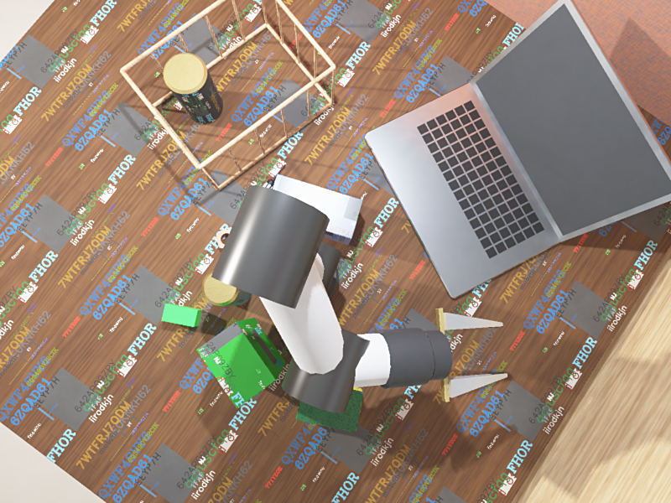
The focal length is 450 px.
Identify the one closer to the camera: the block at pixel (182,314) or the box at pixel (242,360).

The box

Identify the one closer to the camera: the point at (387,378) or the laptop at pixel (522,154).

The point at (387,378)

Identify the one closer to the camera: the can at pixel (193,87) or the point at (335,184).

The can at pixel (193,87)

Identify the one closer to the camera: the point at (496,259) or the point at (626,94).

The point at (626,94)

Identify the one closer to the camera: the point at (265,207) or the point at (532,184).

The point at (265,207)

Could you estimate how far the point at (578,230) is from the camera, in m?

0.750 m

